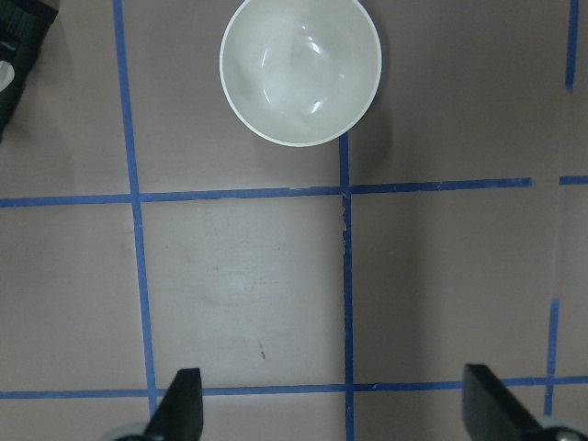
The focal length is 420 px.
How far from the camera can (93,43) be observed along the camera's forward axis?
0.438 metres

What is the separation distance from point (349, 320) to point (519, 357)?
0.205 m

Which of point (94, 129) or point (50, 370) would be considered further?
point (50, 370)

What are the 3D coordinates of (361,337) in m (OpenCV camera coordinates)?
(0.073, 0.135, 0.487)

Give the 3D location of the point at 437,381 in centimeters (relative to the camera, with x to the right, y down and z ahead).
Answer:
(16.3, 18.9, 49.6)

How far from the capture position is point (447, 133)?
0.457 metres

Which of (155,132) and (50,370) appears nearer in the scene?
(155,132)

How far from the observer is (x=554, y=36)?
44.4cm

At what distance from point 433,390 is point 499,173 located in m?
0.260

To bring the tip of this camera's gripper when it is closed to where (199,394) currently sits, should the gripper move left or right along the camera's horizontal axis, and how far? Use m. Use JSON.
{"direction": "left", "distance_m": 0.045}

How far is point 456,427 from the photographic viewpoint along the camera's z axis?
1.657 feet

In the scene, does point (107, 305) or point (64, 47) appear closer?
point (64, 47)

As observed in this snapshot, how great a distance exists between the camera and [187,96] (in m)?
0.448

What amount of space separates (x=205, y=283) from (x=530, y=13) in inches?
17.73

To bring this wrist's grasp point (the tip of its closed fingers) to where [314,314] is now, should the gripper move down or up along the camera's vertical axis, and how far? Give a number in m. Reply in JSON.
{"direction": "down", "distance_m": 0.049}

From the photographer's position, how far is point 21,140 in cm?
45.0

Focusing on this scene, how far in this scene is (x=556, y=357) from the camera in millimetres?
495

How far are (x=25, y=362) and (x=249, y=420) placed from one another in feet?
0.872

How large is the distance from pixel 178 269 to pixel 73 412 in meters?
0.213

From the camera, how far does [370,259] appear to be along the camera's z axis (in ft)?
1.558

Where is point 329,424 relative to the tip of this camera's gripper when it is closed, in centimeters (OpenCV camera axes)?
(2.5, 18.3, 34.1)

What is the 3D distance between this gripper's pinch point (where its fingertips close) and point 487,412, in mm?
56

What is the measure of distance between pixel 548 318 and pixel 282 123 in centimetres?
37.5

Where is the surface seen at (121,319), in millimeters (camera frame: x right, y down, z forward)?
(-199, 112, 479)

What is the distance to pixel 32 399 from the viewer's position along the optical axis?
1.610 ft
